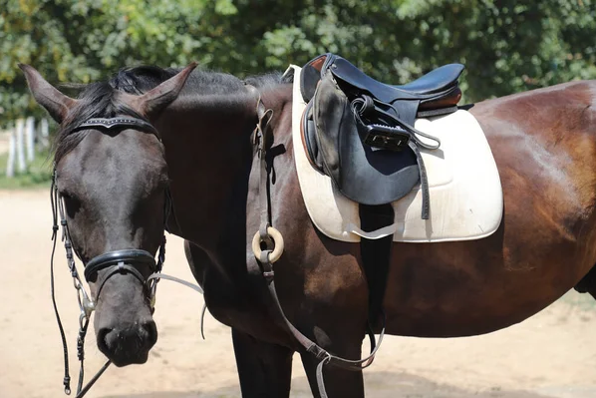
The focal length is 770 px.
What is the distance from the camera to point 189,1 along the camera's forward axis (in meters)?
9.31

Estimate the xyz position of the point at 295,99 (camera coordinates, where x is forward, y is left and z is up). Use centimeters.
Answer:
(292, 1, 38)

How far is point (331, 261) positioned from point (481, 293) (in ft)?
2.07

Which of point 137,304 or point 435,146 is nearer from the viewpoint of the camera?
point 137,304

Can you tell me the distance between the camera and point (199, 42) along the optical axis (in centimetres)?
980

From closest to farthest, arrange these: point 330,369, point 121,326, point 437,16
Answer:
point 121,326 < point 330,369 < point 437,16

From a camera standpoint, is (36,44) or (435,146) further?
(36,44)

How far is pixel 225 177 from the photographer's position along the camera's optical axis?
9.36ft

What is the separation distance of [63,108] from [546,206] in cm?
183

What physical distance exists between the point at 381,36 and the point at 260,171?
753cm

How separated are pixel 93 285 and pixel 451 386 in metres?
3.62

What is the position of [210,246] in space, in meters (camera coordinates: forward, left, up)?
(2.86, 0.32, -0.18)

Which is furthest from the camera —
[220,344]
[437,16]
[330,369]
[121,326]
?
[437,16]

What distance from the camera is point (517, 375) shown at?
5558mm

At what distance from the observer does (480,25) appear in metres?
9.63

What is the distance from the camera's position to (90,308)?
7.72 feet

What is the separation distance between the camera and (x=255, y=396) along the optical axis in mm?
3072

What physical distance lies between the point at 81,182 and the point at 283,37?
724cm

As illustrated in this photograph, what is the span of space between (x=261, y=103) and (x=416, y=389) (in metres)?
3.06

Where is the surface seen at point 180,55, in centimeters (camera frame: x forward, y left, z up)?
(992, 151, 185)

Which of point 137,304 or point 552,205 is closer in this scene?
point 137,304

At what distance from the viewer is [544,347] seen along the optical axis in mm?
6066

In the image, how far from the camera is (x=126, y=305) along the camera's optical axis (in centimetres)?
227
